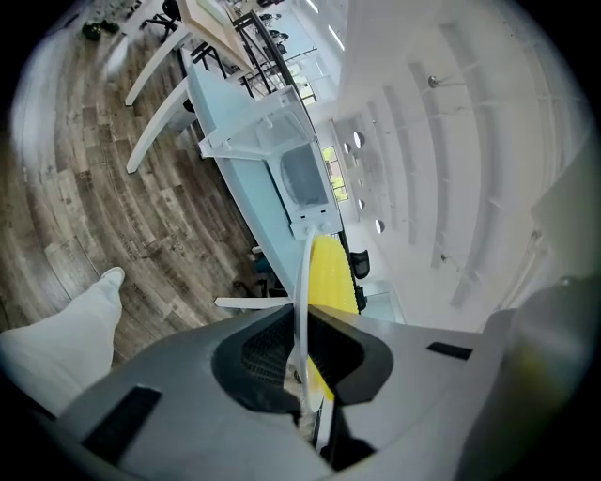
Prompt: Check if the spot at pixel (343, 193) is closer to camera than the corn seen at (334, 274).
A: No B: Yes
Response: A: No

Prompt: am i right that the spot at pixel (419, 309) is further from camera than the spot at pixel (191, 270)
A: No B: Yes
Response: B: Yes

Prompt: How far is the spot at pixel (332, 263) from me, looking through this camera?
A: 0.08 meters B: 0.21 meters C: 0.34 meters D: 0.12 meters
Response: D: 0.12 meters

